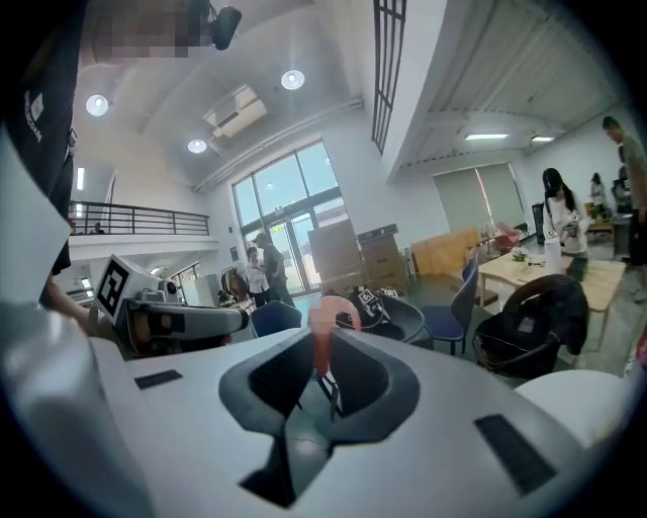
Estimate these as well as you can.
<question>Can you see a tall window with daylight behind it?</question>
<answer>Yes, there is a tall window in the far wall with daylight behind it.</answer>
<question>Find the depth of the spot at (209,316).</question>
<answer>0.12 m</answer>
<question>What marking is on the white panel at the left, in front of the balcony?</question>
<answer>It has a bold black-and-white square pattern, like a visual marker.</answer>
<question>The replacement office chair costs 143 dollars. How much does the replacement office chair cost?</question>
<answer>The replacement office chair costs 143 dollars.</answer>
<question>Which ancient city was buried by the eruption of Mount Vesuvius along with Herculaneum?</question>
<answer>Pompeii</answer>
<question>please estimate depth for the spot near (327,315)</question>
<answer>0.11 m</answer>
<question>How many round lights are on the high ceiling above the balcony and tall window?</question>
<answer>Three round lights</answer>
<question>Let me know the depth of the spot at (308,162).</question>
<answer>4.09 m</answer>
